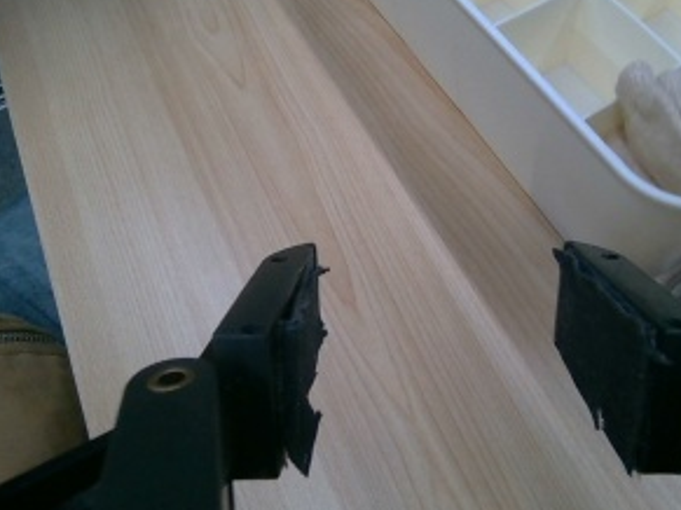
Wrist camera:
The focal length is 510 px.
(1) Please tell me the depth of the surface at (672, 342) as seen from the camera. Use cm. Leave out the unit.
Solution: 6.3
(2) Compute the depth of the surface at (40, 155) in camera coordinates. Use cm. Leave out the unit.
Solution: 29.4
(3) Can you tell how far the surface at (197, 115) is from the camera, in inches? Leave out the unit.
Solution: 11.1
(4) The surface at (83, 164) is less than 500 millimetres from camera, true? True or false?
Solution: True.
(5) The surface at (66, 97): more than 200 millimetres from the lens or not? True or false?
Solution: True.
